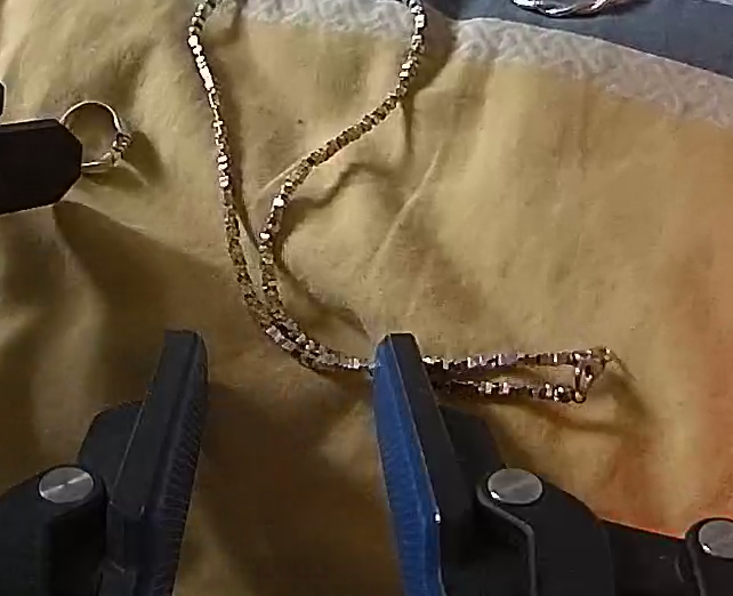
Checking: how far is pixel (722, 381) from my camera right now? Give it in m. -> Roughly 0.122 m
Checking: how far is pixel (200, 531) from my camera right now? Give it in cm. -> Roughly 13.0 cm
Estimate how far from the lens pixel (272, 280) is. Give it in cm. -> Roughly 14.5 cm
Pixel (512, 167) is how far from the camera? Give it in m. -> Roughly 0.145 m
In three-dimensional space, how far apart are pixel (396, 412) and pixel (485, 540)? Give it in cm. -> Roughly 2.7 cm
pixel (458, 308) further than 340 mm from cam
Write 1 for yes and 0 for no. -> 0
